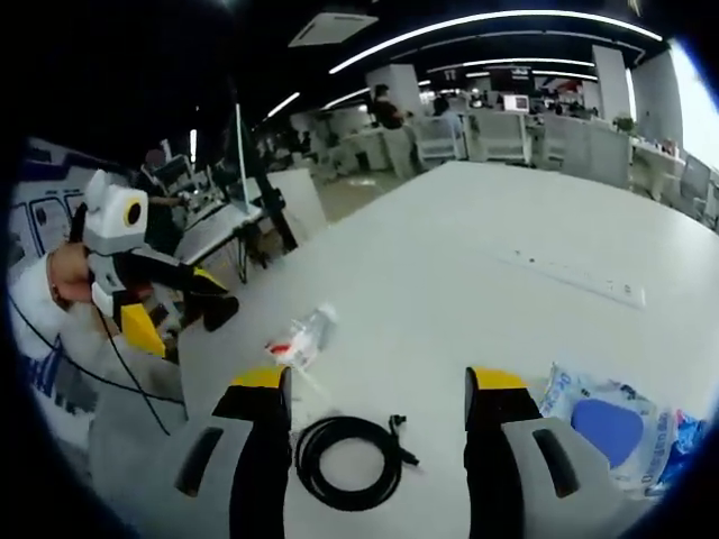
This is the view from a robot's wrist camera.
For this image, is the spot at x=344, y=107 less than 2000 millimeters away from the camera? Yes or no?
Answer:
No
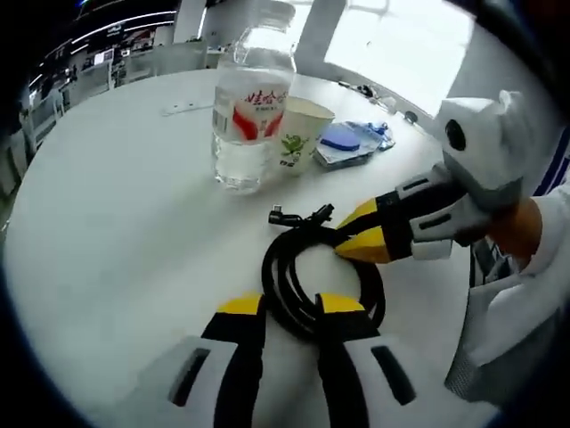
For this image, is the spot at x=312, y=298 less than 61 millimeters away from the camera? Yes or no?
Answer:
No
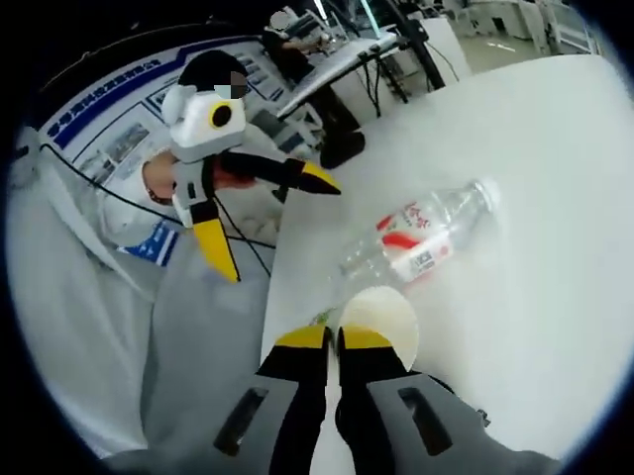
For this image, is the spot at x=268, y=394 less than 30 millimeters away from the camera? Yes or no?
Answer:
No
